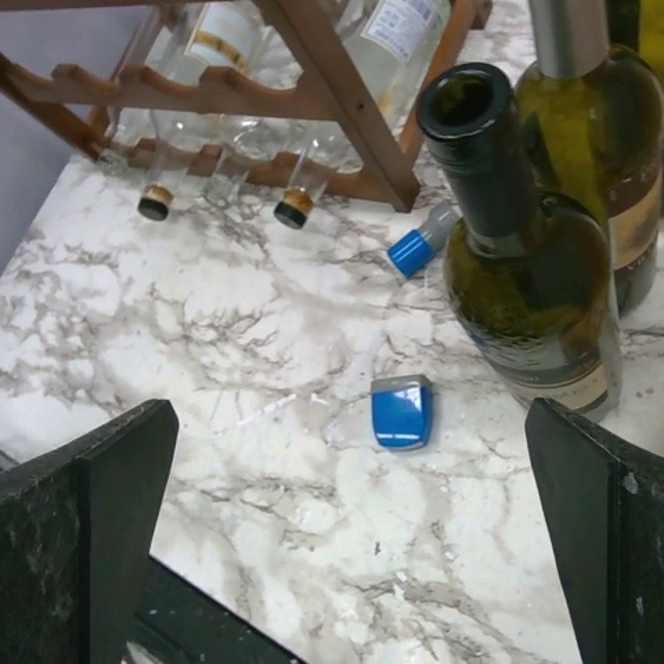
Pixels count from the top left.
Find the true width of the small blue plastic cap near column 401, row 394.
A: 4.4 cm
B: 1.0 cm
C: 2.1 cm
A
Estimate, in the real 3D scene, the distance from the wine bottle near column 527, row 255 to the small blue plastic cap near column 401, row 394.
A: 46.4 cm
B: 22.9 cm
B
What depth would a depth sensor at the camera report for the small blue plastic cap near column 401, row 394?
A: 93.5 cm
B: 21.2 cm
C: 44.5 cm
C
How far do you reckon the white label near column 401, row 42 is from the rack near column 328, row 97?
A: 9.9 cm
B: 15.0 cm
B
